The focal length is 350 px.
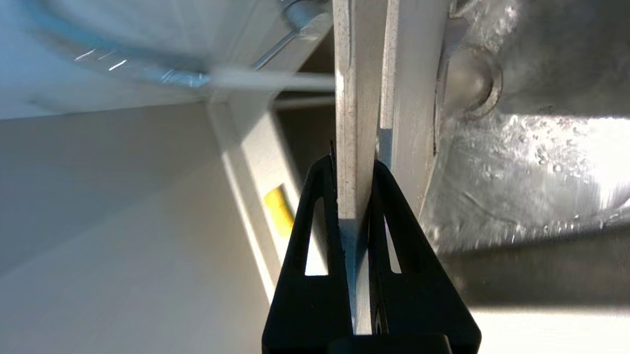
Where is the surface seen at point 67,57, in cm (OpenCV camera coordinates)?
(-36.3, -17.5, 50.7)

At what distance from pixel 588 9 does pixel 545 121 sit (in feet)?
0.48

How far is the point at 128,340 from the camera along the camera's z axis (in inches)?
23.16

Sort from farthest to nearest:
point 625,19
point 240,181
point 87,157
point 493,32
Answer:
point 240,181 > point 87,157 > point 493,32 > point 625,19

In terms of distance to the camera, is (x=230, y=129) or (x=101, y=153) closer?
(x=101, y=153)

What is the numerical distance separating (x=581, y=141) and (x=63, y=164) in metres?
0.81

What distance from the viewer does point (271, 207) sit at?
2.262 feet

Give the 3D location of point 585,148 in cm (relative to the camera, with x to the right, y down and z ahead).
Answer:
(36.0, -3.8, 46.1)

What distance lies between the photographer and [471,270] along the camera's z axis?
61.0 centimetres

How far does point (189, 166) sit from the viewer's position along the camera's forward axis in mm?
722

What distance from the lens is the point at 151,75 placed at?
2.043 feet

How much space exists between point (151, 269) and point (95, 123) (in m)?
0.29

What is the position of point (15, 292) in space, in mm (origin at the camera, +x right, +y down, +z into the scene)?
(-458, 177, 528)

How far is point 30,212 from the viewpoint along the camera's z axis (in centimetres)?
56.2

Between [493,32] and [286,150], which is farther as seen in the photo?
[286,150]

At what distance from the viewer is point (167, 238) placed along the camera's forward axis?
66.1 cm

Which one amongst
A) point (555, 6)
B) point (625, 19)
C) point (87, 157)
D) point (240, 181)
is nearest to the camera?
point (625, 19)

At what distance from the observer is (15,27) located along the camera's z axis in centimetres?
42.7

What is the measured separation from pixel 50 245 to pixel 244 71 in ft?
1.48

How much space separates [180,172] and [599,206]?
2.286ft

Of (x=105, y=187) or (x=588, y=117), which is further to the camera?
(x=105, y=187)

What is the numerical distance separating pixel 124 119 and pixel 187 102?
133 millimetres

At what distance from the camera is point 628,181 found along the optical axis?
427 mm
